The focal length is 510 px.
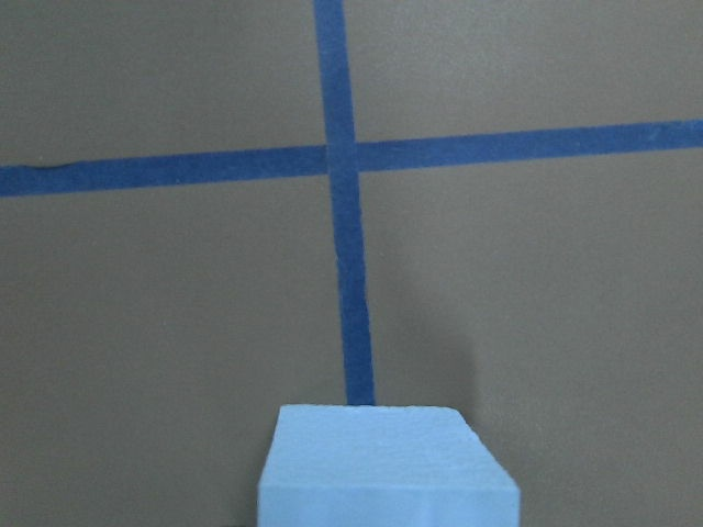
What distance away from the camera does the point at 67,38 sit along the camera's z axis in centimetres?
16.4

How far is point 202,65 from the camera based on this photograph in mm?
168

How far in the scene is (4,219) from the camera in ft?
0.541

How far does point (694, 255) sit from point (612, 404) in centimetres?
6.1

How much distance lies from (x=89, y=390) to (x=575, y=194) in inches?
7.03

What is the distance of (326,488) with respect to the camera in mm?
108

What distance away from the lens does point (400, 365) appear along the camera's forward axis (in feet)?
0.575

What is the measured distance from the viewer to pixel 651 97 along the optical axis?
0.178 metres

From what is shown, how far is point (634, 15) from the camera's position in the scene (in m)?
0.177

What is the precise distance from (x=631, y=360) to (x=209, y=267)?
0.152 m

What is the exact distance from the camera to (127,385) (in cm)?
16.9

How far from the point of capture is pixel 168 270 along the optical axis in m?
0.169

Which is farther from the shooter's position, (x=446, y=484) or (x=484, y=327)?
(x=484, y=327)

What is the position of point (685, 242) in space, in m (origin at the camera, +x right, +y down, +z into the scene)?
(0.119, -0.007, 0.180)

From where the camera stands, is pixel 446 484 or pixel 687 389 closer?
pixel 446 484

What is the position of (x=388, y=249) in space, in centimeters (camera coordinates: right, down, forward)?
(1.3, -0.4, 17.4)

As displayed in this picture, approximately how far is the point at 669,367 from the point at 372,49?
153 mm

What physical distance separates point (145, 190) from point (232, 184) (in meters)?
0.028

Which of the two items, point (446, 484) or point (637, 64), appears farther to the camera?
point (637, 64)

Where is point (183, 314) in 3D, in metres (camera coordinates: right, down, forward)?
(-0.056, 0.018, 0.170)
